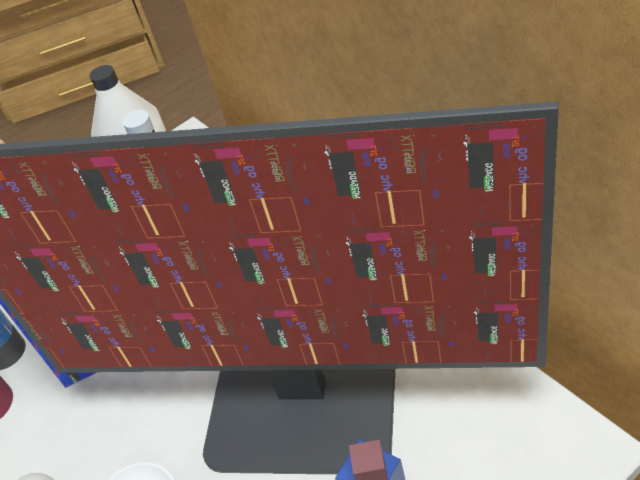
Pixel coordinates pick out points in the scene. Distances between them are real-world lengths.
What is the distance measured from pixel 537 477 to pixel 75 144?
57.4cm

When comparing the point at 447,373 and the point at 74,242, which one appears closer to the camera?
the point at 74,242

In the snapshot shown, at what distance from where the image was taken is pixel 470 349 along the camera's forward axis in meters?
0.81

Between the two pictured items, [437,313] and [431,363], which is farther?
[431,363]

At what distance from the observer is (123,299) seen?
81.0 cm

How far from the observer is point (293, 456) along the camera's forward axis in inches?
35.27

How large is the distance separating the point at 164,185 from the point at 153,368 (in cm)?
30.5

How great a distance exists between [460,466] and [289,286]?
0.946 feet

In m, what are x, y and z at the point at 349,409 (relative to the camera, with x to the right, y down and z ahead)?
(0.034, 0.197, 0.923)

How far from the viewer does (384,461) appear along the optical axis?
27.78 inches

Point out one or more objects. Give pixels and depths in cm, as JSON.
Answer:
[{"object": "monitor", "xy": [288, 264], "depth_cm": 74.1}]

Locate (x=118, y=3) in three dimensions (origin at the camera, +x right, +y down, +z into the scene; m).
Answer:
(-0.676, -0.793, 2.664)

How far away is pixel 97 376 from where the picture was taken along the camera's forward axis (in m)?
1.03

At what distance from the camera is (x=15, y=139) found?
2742 millimetres

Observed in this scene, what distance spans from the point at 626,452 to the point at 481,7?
48.5cm

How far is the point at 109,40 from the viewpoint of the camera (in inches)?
107.90

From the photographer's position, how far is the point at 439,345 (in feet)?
2.67

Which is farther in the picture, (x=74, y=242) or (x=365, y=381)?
(x=365, y=381)
